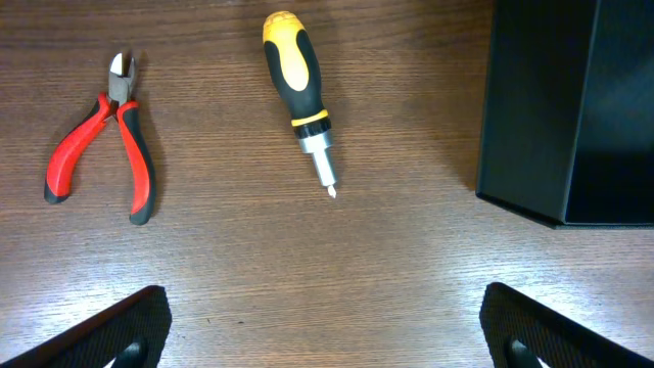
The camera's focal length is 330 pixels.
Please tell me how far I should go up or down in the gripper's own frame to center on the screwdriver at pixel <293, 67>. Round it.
5 cm up
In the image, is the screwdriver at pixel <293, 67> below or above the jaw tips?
above
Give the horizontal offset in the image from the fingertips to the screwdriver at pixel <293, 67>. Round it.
2 cm to the left
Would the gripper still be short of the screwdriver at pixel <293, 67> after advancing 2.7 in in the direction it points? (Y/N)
Y
